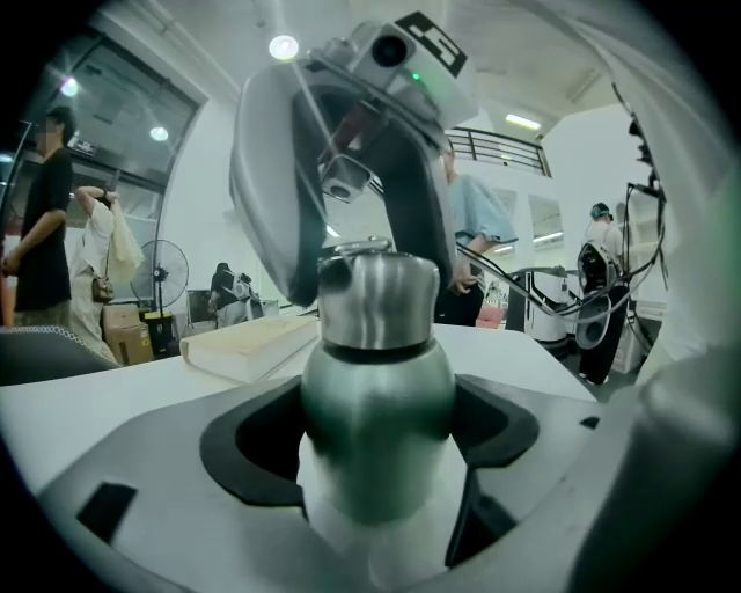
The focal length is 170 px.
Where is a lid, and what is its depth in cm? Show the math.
Location: (379, 302)
Edges: (375, 349), (380, 249)
Span in the image = √((380 - 375)² + (349 - 249)²) = 100 px
Physical span ≈ 3.9 cm
Depth = focal length × physical span / span in the image = 170 × 3.9 / 100 = 6.6 cm
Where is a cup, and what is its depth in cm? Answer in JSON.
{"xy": [376, 395], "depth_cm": 6.3}
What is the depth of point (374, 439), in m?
0.062
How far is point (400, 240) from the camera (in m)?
0.101
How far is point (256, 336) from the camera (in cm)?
22.4
